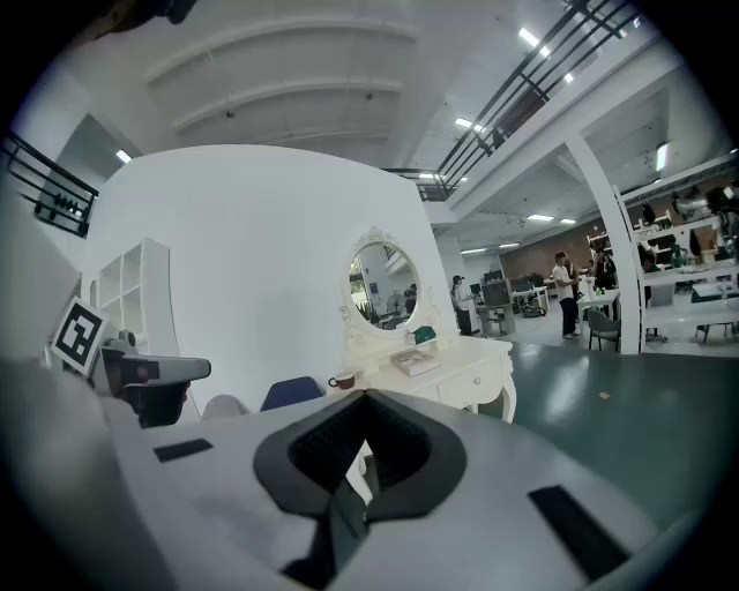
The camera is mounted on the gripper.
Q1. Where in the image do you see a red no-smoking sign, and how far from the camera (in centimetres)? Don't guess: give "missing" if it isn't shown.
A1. missing

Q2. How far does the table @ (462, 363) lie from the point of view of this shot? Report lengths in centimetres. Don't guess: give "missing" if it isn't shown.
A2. Approximately 73.5 cm

